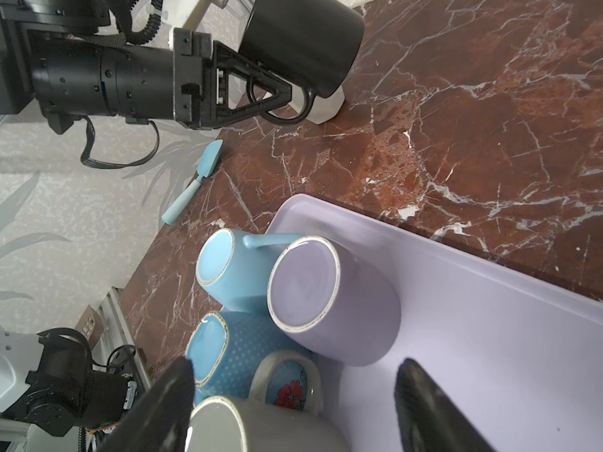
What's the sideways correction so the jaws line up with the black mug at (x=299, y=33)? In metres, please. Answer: 0.011 m right
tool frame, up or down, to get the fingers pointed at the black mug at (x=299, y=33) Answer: Up
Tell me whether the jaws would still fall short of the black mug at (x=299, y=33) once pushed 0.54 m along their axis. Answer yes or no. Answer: No
